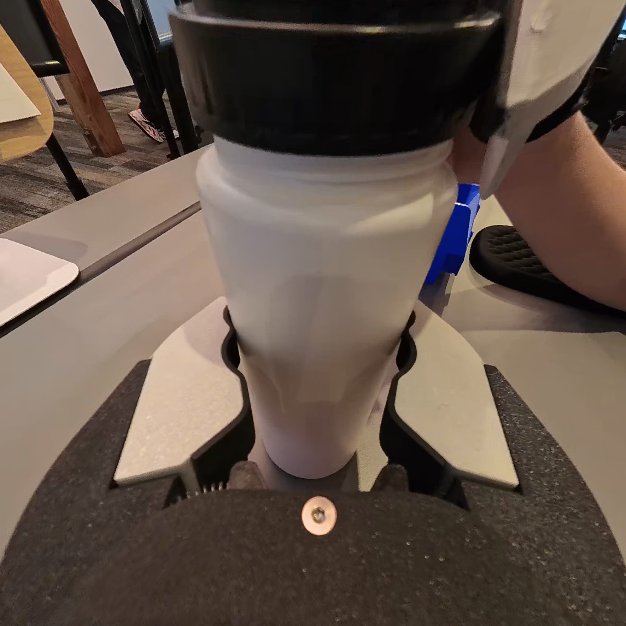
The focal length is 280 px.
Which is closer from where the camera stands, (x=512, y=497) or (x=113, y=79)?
(x=512, y=497)

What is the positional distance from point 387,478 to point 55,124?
4.596 metres

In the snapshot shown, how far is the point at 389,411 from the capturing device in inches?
2.86

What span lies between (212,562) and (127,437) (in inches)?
1.44

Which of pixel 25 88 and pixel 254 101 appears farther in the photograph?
pixel 25 88

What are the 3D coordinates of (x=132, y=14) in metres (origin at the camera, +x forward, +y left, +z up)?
(1.072, 0.658, 1.090)

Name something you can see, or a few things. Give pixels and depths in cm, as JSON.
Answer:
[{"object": "bottle", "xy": [324, 270], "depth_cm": 6.5}, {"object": "table", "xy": [93, 343], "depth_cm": 26.2}]

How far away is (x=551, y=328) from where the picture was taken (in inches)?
11.25

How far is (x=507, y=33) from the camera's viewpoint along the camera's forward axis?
4.9 cm

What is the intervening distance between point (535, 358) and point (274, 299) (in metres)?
0.289

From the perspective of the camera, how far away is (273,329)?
0.084 metres

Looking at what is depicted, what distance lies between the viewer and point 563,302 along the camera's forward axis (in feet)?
1.015

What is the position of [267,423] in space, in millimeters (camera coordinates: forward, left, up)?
(138, 22, -53)

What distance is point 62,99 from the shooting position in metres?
3.579

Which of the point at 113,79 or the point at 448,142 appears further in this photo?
the point at 113,79

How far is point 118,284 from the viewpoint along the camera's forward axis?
319mm

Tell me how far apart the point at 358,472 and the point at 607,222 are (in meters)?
0.245

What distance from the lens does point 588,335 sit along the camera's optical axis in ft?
0.917
